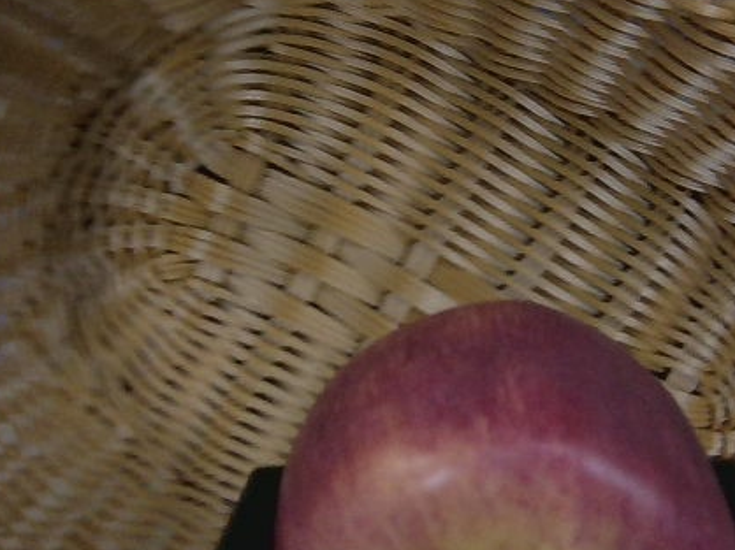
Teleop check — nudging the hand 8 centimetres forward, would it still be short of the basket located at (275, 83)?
Yes.

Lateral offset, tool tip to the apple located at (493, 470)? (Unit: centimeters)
0.3 centimetres to the left.

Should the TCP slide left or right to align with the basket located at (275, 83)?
Left.

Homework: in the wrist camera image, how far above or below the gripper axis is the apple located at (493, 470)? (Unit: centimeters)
2.4 centimetres up.

